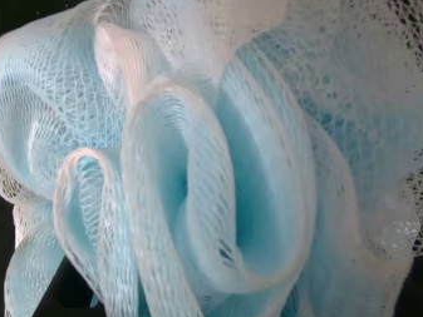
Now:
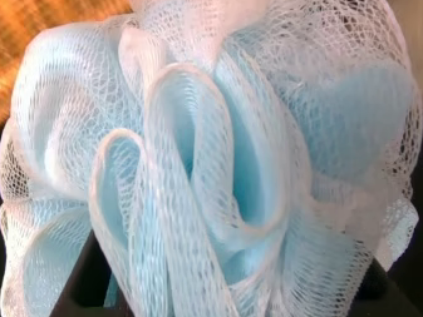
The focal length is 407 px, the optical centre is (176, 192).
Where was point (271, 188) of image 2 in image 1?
moved
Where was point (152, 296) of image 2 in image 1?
moved
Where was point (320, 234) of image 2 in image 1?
moved
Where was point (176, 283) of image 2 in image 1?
moved
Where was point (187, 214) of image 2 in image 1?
moved
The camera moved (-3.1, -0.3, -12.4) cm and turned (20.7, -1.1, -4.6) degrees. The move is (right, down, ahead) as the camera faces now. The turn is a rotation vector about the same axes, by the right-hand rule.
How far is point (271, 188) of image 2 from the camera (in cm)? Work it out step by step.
In image 1: it moved, so can't triangulate
Depth ≈ 7.3 cm
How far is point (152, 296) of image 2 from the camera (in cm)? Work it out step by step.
In image 1: it moved, so can't triangulate
Depth ≈ 7.5 cm
